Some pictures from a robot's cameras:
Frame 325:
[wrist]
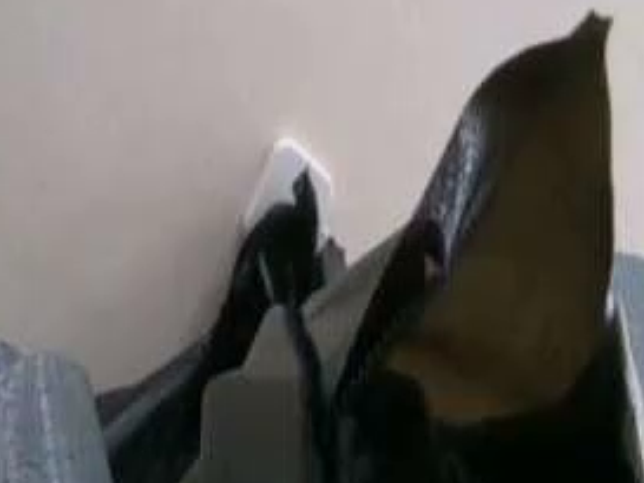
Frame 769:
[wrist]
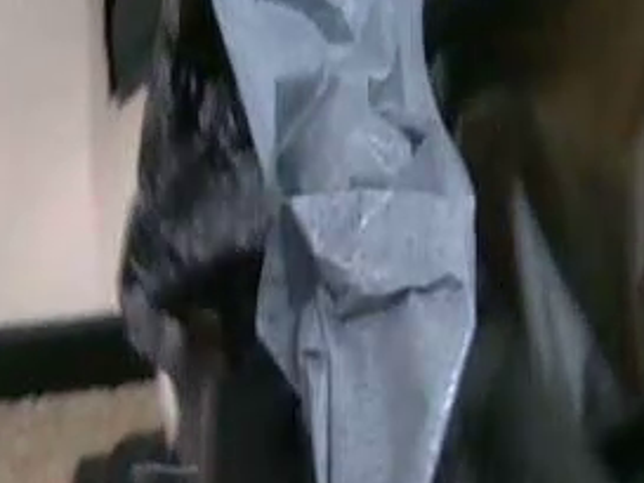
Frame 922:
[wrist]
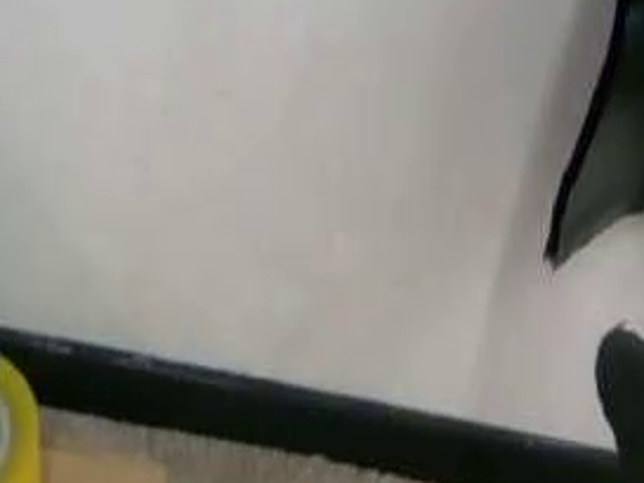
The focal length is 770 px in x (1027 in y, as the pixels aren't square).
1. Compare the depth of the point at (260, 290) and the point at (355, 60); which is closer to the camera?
point at (355, 60)
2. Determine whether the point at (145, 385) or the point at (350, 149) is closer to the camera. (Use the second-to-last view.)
point at (350, 149)
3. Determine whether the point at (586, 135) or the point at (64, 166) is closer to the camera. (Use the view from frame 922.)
point at (586, 135)
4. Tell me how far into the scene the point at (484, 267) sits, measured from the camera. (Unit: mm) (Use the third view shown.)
527
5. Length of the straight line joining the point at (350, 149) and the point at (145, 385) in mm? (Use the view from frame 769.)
481
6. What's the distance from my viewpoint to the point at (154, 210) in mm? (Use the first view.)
412
